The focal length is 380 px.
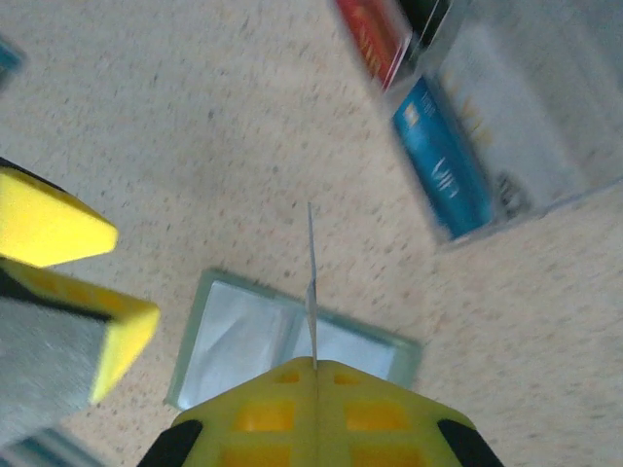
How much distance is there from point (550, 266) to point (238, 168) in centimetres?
21.4

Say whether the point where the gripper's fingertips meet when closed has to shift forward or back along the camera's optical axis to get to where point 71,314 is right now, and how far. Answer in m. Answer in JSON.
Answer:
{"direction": "forward", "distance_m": 0.023}

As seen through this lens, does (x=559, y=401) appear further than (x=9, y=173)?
Yes

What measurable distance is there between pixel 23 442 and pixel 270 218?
0.291m

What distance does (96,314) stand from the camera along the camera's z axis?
4.90 inches

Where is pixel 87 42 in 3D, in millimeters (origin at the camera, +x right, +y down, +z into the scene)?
(-201, -174, 335)

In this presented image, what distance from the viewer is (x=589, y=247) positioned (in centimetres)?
21.4

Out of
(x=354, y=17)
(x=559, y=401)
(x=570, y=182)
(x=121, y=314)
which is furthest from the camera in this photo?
(x=354, y=17)

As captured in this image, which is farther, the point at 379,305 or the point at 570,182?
the point at 379,305

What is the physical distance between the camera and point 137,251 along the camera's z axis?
0.993 ft

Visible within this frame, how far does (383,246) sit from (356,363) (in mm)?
77

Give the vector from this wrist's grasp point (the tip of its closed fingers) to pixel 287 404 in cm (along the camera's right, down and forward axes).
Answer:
(-0.6, -0.4, -2.3)

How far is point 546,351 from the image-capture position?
216mm

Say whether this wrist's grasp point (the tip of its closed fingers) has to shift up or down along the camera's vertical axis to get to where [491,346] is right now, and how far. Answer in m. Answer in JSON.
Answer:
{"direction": "down", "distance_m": 0.030}

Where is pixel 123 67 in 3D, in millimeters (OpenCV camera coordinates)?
(-161, -145, 321)

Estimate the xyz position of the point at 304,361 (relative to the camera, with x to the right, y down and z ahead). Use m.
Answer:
(-0.002, 0.029, 0.088)

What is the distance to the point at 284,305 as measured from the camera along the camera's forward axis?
0.862ft

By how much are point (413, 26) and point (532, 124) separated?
0.081 m

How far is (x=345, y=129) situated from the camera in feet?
0.855

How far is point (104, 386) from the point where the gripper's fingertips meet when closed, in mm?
87

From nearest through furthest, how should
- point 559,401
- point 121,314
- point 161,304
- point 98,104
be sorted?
1. point 121,314
2. point 559,401
3. point 161,304
4. point 98,104

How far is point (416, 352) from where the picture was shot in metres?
0.236

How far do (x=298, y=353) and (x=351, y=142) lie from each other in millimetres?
145

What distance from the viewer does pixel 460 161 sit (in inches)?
7.80

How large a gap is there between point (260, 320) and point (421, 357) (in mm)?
107

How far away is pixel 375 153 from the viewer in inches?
9.97

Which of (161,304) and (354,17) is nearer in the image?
(354,17)
